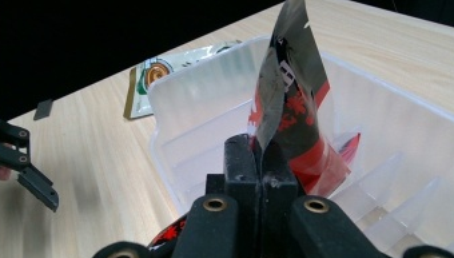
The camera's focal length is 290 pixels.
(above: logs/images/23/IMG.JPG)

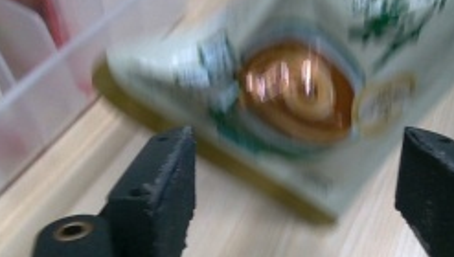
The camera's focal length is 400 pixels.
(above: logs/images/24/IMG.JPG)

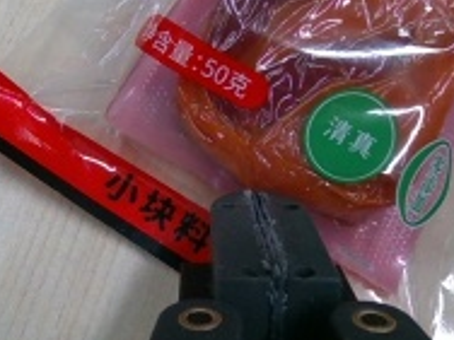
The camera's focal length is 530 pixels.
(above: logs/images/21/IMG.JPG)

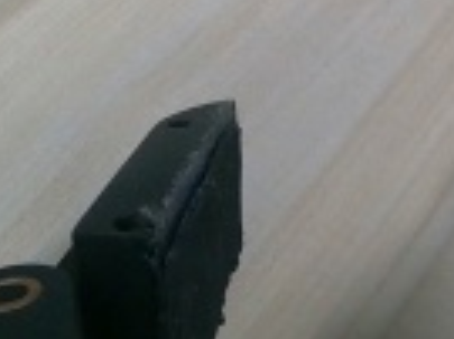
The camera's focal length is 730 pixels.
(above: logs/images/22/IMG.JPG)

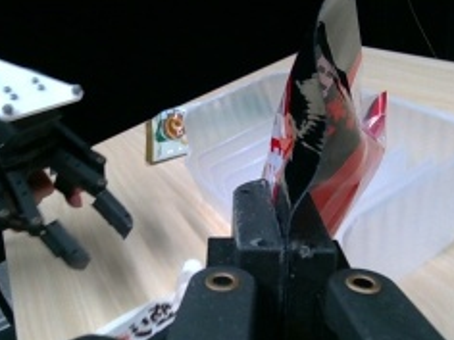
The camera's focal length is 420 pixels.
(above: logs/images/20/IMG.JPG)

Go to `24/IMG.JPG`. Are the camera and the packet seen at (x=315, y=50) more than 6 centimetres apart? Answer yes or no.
yes
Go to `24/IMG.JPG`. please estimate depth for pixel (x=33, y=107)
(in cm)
17.5
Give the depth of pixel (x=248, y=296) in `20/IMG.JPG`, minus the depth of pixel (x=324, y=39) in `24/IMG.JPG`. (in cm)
-7.9
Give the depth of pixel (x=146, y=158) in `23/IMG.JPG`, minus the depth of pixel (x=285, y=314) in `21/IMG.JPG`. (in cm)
23.1
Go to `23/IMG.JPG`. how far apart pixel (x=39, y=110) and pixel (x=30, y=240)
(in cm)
23.4
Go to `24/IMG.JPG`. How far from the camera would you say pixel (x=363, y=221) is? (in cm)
18.8
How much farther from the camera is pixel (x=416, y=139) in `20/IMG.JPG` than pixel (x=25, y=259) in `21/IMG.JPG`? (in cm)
20.9
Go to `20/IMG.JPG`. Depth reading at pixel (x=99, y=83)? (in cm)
114.7
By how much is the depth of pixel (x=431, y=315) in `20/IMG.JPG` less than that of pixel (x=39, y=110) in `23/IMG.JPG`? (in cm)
15.5
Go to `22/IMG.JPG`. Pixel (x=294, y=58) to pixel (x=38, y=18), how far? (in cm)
5.4
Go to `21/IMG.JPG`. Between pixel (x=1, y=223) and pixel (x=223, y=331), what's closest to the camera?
pixel (x=223, y=331)
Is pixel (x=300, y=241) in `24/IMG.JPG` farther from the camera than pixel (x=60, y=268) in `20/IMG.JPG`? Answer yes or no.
no
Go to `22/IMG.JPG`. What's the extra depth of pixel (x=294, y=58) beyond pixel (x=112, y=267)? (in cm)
8.4
